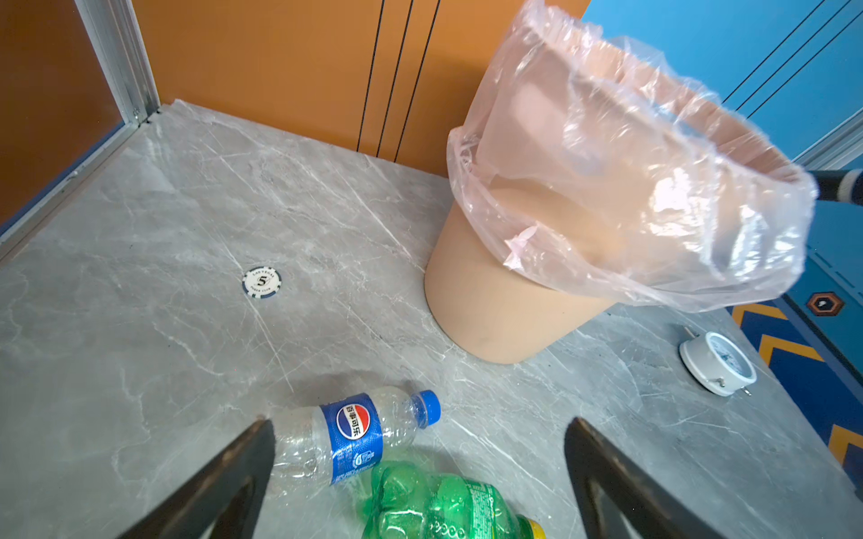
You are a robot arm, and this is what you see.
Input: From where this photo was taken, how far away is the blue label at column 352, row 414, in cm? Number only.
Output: 24.5
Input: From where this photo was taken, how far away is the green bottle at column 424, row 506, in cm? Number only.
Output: 21.5
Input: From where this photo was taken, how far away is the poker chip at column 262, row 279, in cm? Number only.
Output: 34.7
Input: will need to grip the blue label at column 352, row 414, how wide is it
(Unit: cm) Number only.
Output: 3.9
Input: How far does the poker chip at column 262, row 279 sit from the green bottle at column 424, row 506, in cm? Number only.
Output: 26.9
